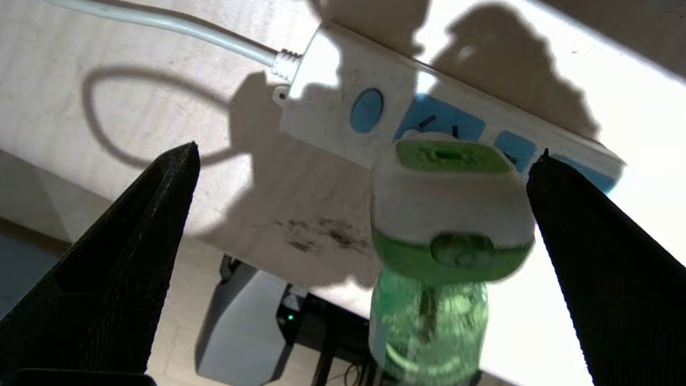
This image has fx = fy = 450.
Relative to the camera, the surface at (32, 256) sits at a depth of 113.5 centimetres.
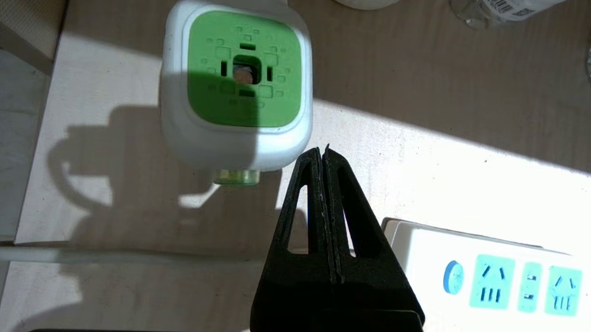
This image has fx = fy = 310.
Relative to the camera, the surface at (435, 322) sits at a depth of 18.8 centimetres.
